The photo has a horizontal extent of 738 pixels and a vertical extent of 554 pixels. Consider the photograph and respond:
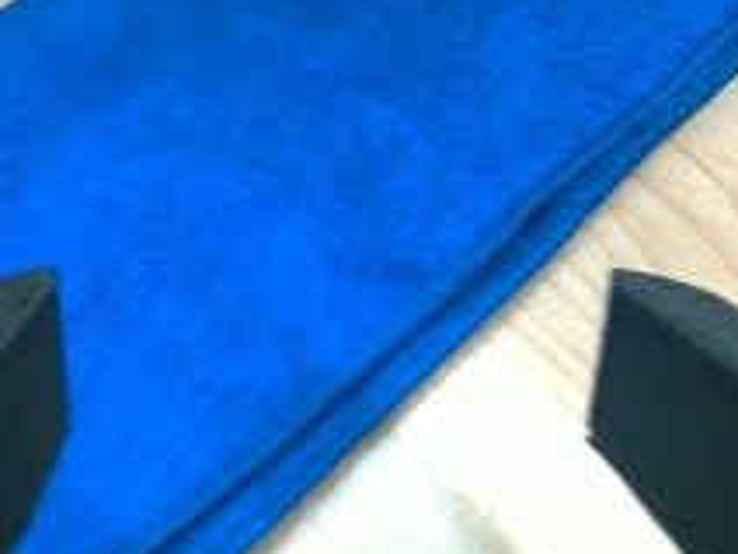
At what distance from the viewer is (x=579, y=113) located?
181 millimetres

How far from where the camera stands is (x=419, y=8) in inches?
7.84

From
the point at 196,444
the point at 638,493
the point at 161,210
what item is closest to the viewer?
the point at 638,493

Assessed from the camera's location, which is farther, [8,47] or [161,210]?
[8,47]

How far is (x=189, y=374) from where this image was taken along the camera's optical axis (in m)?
0.145

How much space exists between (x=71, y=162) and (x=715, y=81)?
0.158m

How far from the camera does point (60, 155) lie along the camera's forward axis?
0.555 feet

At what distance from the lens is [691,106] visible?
19.3 centimetres

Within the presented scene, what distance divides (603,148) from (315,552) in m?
0.108

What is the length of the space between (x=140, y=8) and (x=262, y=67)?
4.2cm

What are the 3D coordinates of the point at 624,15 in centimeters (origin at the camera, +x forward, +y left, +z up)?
(19.8, -6.3, 6.5)

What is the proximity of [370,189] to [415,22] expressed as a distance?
2.17 inches

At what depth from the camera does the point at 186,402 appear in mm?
142

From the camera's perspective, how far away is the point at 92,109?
0.581 ft

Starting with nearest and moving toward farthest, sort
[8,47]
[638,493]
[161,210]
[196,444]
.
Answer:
[638,493], [196,444], [161,210], [8,47]

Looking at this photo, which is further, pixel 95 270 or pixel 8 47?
pixel 8 47

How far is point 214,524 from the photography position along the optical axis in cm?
13.4

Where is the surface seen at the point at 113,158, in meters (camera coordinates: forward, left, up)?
(0.169, 0.060, 0.028)

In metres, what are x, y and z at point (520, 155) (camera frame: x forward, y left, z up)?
(0.174, -0.033, 0.027)

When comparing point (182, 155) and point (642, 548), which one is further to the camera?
point (182, 155)

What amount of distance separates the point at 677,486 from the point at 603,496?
2.48 inches

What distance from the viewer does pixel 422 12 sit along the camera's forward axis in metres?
0.199

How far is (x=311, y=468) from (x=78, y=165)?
88 millimetres
